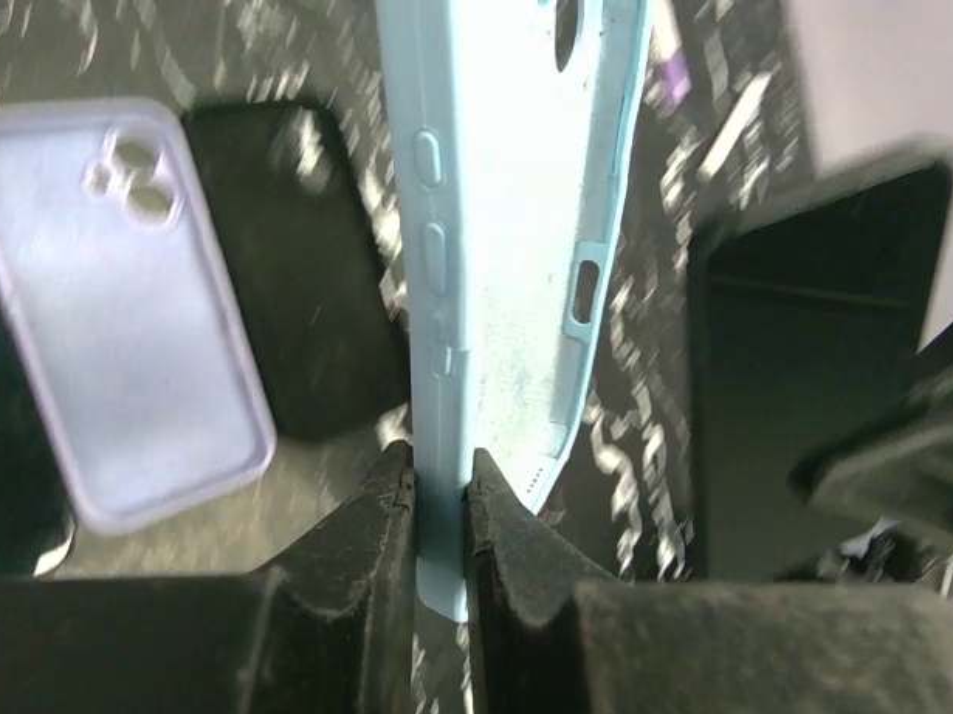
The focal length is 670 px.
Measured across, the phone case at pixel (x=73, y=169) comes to 7.8 cm.
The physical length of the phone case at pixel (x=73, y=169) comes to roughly 15.7 cm.
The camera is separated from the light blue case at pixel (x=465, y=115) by 8.7 cm.
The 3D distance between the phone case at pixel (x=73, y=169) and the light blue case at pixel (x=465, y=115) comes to 21.5 cm.
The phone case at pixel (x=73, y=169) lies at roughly 24.4 cm from the camera.
